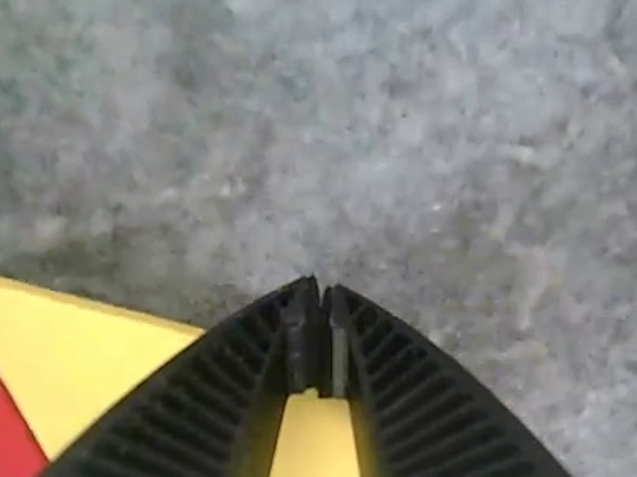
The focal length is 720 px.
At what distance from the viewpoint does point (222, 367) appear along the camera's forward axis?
10.8cm

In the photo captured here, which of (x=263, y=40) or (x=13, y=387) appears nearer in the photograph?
(x=263, y=40)

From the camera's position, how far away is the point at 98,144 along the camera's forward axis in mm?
120

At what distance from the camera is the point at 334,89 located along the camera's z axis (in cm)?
11.3

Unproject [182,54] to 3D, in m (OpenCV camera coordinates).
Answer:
(-0.021, -0.029, 0.112)

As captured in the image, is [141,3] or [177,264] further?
[177,264]

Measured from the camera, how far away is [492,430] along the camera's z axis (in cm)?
9.4

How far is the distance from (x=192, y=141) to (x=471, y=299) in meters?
0.057

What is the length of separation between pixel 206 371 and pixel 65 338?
3.4cm

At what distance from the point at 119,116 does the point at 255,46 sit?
26 millimetres

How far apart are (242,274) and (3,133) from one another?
0.046 meters

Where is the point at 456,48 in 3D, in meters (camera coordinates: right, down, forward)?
(0.021, -0.030, 0.109)

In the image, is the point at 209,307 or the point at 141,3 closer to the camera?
the point at 141,3

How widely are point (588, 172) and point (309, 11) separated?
53 millimetres

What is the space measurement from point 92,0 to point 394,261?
0.215ft

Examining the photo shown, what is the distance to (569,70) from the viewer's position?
0.110m

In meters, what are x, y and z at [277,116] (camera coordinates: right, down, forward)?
(-0.007, -0.020, 0.116)

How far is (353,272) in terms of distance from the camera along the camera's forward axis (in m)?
0.129

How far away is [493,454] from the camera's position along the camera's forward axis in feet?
0.296

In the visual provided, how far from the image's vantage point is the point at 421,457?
9.0 cm

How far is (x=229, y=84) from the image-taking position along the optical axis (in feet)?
0.373
